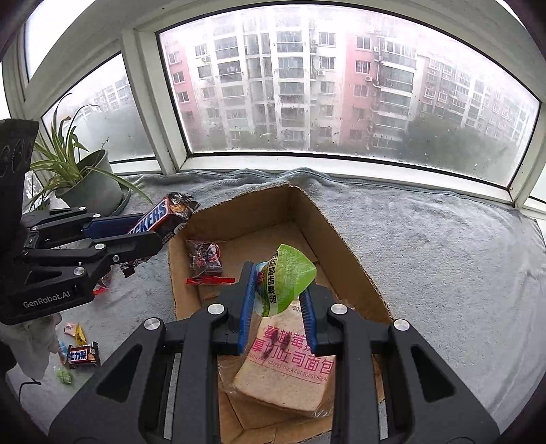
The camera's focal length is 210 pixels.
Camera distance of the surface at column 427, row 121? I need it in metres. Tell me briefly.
The depth of the surface at column 427, row 121 is 0.274m.

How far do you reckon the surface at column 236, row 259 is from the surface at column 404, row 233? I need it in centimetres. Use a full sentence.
Between the surface at column 236, row 259 and the surface at column 404, row 233, the distance is 24.5cm.

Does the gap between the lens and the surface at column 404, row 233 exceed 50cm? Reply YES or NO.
NO.

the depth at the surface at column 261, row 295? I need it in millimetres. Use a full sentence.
From the viewpoint of this photo, the surface at column 261, row 295 is 104mm away.

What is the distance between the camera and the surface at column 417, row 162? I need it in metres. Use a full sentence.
Along the camera's viewing axis, the surface at column 417, row 162 is 0.338m out.

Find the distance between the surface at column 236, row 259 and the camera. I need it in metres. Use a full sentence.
In camera coordinates, the surface at column 236, row 259 has a depth of 0.262m.

